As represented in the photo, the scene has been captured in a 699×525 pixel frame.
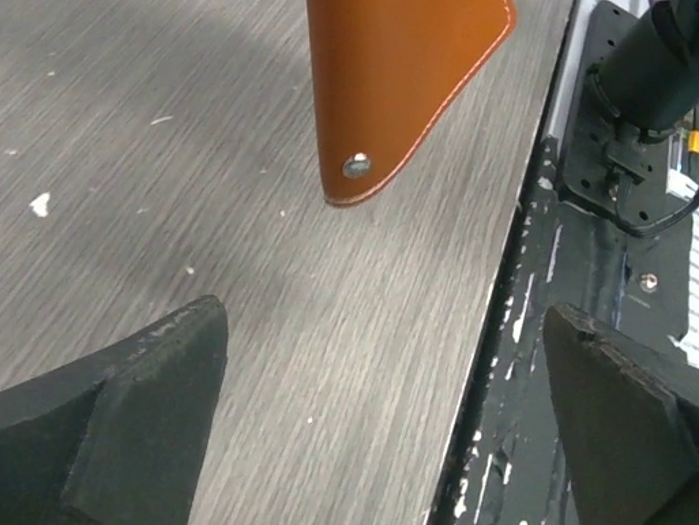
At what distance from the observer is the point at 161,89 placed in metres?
0.282

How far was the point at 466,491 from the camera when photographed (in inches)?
9.40

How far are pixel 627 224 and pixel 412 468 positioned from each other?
0.621 ft

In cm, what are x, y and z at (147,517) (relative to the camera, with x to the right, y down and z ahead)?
(-3.5, 4.4, 10.6)

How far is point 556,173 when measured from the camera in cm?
33.3

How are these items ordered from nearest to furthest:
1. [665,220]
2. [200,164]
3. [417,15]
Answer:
[417,15], [200,164], [665,220]

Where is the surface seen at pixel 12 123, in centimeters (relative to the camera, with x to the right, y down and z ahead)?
(-13.9, -5.8, 25.2)

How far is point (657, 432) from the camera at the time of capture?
84 mm

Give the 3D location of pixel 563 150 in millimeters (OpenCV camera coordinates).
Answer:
(128, -67, 340)

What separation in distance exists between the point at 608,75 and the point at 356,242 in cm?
20.3

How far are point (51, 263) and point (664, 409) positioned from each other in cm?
21.9

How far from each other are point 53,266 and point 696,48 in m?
0.315

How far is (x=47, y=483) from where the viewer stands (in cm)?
7.6

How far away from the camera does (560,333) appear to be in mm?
131

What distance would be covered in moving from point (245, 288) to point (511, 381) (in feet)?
0.415

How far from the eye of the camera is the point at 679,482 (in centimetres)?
7.7

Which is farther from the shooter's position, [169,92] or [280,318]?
[169,92]

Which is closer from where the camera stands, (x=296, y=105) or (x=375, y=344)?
(x=375, y=344)

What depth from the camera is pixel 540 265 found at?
302mm

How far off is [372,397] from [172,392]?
141mm

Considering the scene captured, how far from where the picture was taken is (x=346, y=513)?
223mm

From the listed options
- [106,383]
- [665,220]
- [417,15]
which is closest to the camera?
[106,383]

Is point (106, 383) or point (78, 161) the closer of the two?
point (106, 383)
